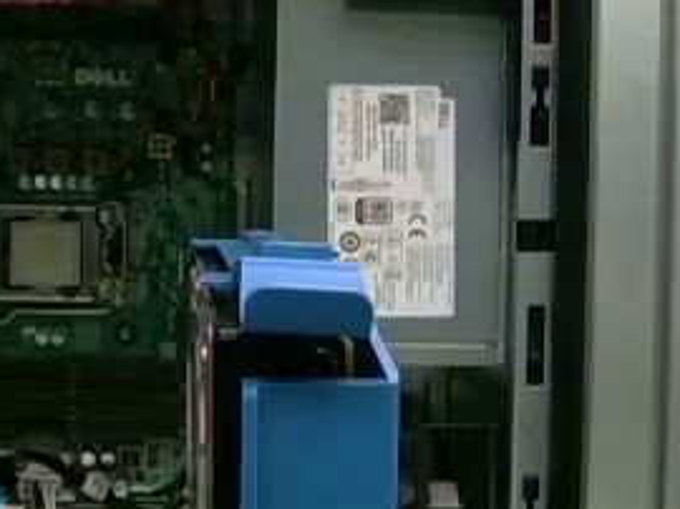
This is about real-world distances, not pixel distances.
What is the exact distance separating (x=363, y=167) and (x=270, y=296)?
8.47 inches

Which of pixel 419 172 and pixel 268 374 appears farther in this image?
pixel 419 172

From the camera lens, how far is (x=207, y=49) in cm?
46.5

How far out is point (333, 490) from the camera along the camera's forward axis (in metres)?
0.126

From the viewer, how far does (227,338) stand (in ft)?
0.422

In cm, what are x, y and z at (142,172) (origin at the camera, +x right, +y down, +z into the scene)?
(-9.4, -3.9, 46.4)

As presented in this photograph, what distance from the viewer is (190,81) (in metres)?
0.465

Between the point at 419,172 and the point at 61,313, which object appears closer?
the point at 419,172

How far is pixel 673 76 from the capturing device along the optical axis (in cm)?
51.7

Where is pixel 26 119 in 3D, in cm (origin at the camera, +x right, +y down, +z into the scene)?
(-14.8, -6.4, 45.5)

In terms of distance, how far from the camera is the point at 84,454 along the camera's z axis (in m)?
0.461

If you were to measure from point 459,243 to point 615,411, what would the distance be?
22.1 centimetres

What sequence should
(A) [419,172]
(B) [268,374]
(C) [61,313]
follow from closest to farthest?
(B) [268,374] → (A) [419,172] → (C) [61,313]

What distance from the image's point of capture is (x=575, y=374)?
33.9 cm

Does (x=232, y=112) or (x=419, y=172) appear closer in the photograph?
(x=419, y=172)

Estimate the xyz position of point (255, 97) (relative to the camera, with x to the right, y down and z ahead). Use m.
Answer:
(-0.040, -0.073, 0.456)

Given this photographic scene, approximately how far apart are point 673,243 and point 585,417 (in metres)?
0.210

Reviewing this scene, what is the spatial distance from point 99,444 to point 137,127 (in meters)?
0.151

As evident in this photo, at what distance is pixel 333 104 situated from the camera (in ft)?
1.099

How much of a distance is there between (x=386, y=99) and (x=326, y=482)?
0.227 metres

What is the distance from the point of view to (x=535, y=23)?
0.334m

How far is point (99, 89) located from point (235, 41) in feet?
0.224

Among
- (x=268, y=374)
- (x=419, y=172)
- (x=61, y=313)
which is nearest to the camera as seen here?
(x=268, y=374)
